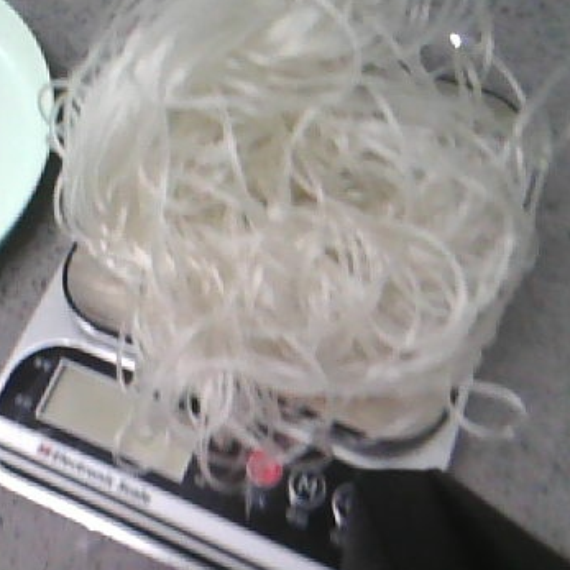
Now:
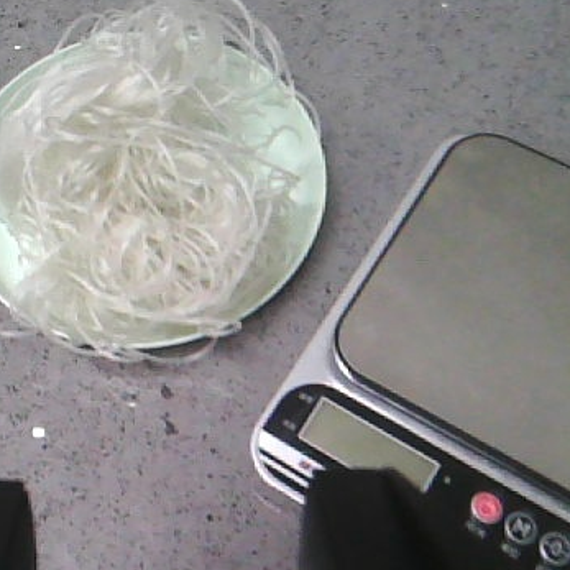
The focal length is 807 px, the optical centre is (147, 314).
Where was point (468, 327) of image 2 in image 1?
hidden
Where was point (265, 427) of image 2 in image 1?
out of view
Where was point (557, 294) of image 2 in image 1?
hidden
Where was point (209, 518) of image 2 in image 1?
out of view
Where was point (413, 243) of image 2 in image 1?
hidden
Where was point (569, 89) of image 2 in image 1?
out of view
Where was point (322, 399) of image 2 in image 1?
[60, 360]
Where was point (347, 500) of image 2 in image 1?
on the gripper
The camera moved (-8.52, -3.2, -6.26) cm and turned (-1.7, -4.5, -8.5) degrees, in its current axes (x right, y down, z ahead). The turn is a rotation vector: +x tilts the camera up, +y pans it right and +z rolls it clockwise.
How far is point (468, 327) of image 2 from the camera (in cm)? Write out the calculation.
In image 1: hidden, so can't triangulate
Estimated depth ≈ 34.3 cm
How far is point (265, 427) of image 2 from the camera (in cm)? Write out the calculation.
In image 1: out of view, so can't triangulate
Estimated depth ≈ 34.5 cm
